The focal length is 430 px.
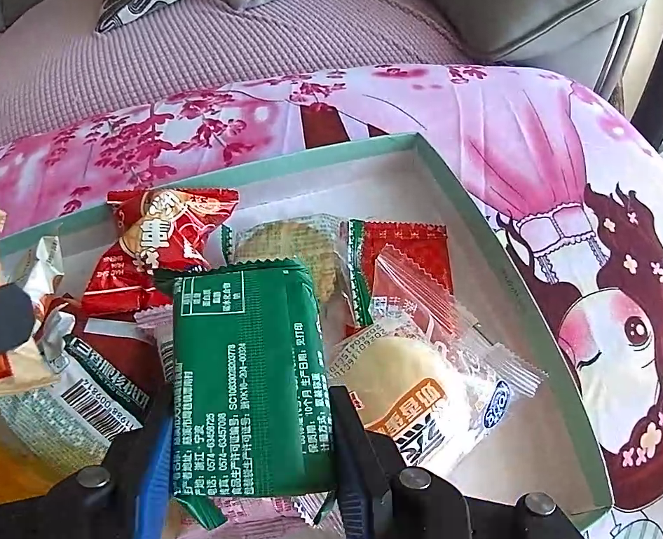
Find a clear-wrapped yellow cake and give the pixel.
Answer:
(416, 385)

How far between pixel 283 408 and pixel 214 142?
23.4 cm

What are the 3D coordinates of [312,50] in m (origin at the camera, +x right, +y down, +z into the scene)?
(-0.010, -0.209, 0.376)

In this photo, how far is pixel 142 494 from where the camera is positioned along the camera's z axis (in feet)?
0.22

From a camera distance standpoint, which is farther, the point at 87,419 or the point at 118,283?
the point at 118,283

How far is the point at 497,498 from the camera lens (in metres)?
0.16

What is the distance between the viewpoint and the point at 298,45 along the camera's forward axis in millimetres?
377

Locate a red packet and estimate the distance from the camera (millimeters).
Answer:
[164, 237], 184 millimeters

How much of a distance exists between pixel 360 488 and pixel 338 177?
20.9 centimetres

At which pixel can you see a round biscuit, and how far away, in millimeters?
[297,244], 210 millimeters

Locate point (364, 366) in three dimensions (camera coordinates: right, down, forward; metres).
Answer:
(0.011, 0.031, 0.135)

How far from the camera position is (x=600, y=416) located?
183mm

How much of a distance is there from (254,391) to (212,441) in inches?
0.64

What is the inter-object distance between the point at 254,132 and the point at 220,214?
0.11 meters

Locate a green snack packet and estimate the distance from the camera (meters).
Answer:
(251, 378), 0.105 meters

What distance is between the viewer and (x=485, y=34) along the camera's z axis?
379mm

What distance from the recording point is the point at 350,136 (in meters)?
0.29

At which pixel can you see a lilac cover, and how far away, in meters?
(171, 55), 0.369 meters

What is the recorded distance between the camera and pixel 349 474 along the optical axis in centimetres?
8.4

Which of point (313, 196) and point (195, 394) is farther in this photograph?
point (313, 196)

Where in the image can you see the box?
[503, 279]

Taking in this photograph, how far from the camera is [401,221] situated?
0.25 m

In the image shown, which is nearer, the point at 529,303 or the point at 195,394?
the point at 195,394
